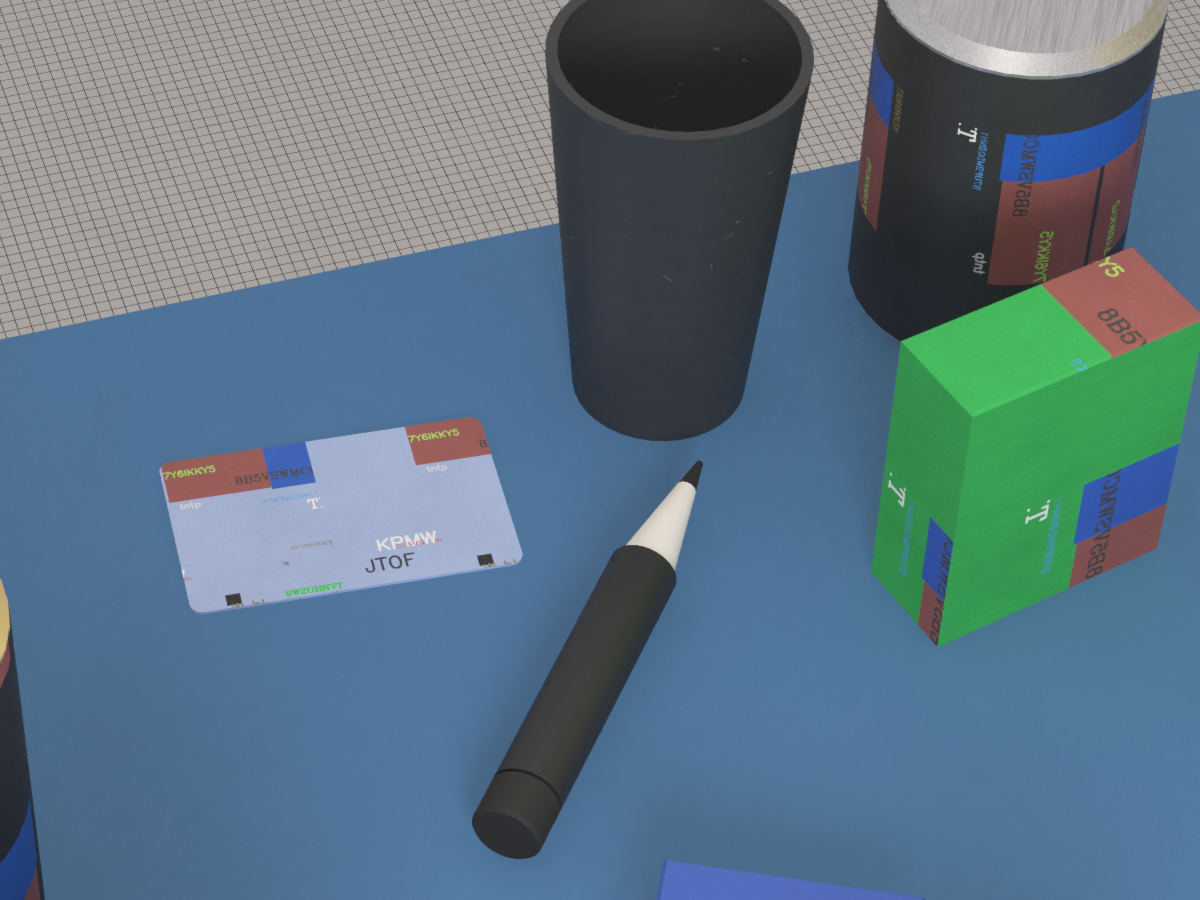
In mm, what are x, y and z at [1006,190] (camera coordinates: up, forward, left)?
(67, 924, -105)

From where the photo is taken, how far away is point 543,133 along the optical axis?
2.255 m

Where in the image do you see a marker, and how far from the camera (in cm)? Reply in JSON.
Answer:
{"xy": [585, 682], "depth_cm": 86.9}

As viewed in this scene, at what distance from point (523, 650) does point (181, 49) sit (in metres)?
1.457

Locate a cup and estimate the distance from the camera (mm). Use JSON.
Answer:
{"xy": [670, 197], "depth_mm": 880}

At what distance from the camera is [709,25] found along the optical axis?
91.7cm

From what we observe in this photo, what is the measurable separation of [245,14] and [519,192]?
24.6cm

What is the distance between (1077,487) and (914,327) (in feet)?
0.312

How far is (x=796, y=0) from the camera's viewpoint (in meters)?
2.358

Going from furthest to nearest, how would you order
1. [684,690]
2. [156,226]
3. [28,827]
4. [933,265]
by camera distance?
[156,226] > [933,265] > [684,690] > [28,827]

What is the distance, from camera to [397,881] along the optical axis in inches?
33.32

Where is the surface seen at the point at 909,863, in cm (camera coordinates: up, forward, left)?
(-9.8, 85.5, -7.4)

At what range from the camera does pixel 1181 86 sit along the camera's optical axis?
2.309m

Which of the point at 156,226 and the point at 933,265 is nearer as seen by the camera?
the point at 933,265

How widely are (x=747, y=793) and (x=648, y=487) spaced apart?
10.5 cm

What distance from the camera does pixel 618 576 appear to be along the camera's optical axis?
0.893 metres

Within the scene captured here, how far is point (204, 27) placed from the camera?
231.7 cm

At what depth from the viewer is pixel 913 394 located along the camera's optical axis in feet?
2.842

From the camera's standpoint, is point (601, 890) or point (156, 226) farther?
point (156, 226)
